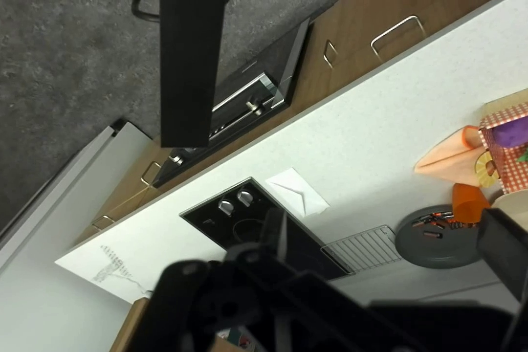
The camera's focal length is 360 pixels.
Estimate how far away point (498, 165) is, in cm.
67.9
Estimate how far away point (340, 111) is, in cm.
75.0
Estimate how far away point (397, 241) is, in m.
0.964
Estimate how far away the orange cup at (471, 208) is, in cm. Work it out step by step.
Physical size ≈ 8.3 cm
Edge pixels: (471, 186), (471, 223)
Size in pixels = 223 - 186 = 37 px
Distance = focal length · physical size / size in pixels = 360 · 8.3 / 37 = 80.8 cm
